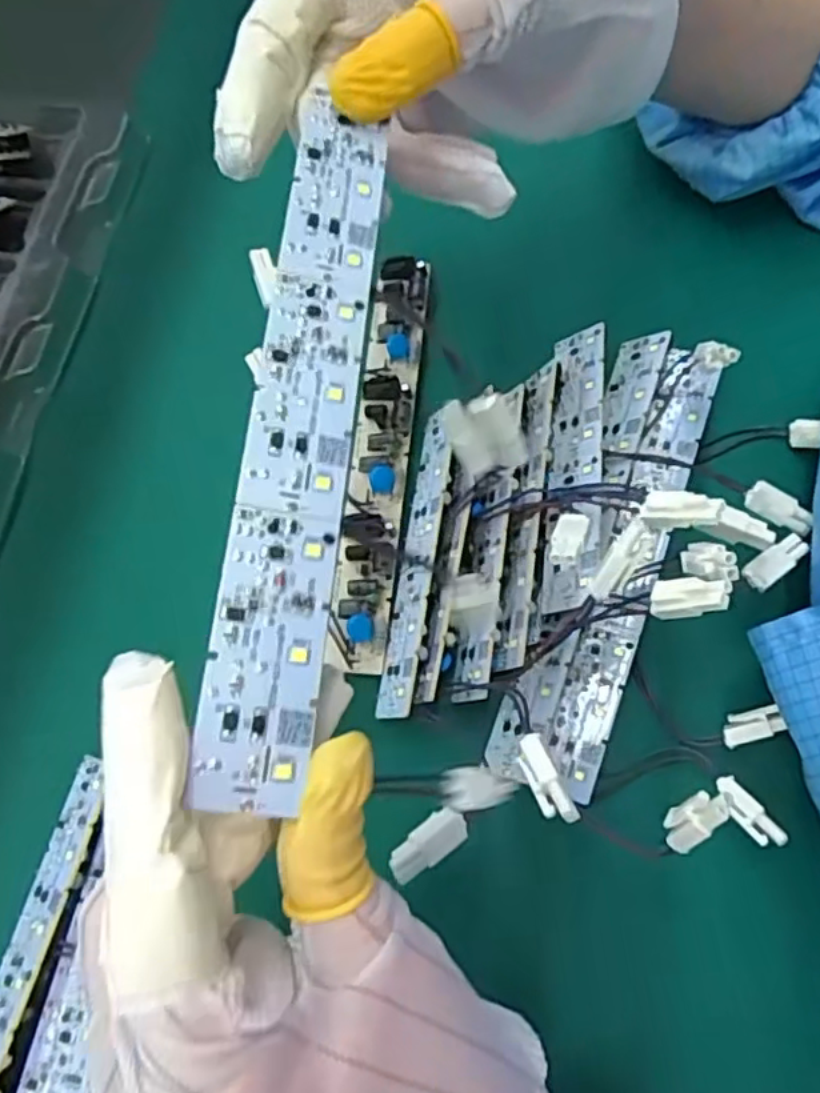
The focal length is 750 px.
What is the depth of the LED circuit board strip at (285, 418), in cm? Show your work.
Edges: (326, 96), (235, 812)
Real size ≈ 17.2 cm
Apparent size = √((326 − 235)² + (812 − 96)²) = 722 px
Depth = focal length × real size ÷ apparent size = 750 × 17.2 ÷ 722 = 17.9 cm
